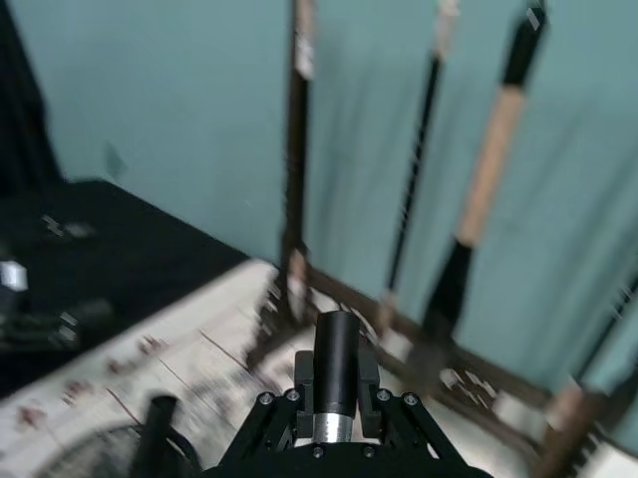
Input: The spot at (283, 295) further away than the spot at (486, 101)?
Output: yes
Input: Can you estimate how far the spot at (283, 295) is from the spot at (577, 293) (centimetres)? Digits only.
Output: 24.7
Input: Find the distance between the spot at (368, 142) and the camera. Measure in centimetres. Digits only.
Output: 36.9
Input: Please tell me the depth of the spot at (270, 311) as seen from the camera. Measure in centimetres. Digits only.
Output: 38.1
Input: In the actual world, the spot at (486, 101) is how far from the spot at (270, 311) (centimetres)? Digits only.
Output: 26.1
